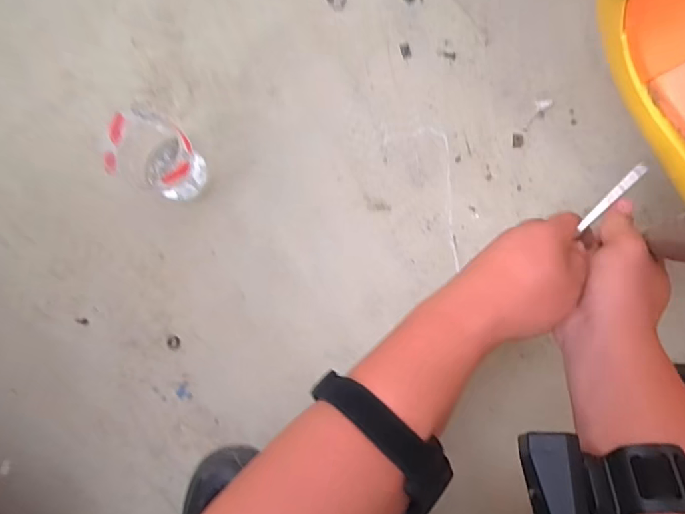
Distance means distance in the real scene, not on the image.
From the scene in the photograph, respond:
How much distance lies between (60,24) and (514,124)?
0.610 meters

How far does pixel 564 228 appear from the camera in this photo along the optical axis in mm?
338

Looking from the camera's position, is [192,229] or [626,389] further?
[192,229]

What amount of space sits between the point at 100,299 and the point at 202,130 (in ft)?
0.857

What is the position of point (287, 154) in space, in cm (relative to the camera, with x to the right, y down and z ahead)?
(-7.1, -13.3, 60.4)

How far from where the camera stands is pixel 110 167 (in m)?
0.523

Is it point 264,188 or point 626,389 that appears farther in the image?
point 264,188

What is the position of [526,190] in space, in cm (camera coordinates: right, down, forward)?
(23.3, -8.4, 59.0)

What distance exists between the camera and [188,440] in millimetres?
595

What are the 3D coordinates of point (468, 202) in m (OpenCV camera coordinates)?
(0.160, -0.070, 0.593)

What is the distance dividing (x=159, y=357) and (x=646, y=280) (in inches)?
21.21

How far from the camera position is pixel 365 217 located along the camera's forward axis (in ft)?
1.963

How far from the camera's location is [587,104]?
58.9 centimetres

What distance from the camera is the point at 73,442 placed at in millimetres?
626

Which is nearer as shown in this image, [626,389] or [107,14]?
[626,389]

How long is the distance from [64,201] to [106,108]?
0.135 metres

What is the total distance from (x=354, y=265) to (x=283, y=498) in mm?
387

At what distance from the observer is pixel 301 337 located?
585mm

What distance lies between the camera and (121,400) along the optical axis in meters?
0.614

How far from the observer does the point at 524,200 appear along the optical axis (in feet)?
1.932

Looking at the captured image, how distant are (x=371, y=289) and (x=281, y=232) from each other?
0.451 feet
